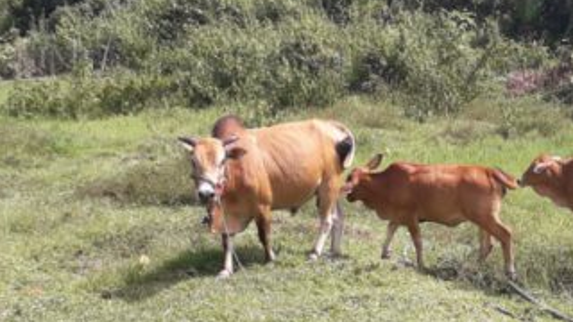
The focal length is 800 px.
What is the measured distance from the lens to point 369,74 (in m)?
20.4

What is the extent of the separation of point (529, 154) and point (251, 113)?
6.39m

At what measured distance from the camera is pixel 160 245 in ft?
30.5

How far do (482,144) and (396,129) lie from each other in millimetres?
2337

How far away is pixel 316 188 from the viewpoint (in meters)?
9.35

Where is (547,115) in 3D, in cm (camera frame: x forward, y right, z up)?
(1604, 541, 95)

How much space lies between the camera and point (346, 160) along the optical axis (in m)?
9.80

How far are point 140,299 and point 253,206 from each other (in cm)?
158

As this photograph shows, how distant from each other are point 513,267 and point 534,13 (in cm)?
1966

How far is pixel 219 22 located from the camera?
2448cm

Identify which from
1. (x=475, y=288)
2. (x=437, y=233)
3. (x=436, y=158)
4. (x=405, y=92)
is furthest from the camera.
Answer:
(x=405, y=92)

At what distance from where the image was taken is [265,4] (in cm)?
2543

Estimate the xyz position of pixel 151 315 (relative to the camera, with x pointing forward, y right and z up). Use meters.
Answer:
(6.89, -1.10, -1.30)

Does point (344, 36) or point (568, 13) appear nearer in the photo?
point (344, 36)

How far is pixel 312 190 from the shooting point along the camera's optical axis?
912 centimetres

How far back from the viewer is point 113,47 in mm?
25708

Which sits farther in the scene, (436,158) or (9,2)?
(9,2)

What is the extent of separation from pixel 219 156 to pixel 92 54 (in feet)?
62.1

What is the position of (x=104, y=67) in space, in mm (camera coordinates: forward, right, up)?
(24425, -5228, 2756)

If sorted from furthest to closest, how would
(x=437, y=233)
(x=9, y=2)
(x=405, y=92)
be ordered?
(x=9, y=2) → (x=405, y=92) → (x=437, y=233)

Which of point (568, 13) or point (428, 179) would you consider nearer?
point (428, 179)

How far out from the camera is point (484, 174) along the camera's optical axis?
7.97 m

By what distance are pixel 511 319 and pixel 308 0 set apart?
865 inches
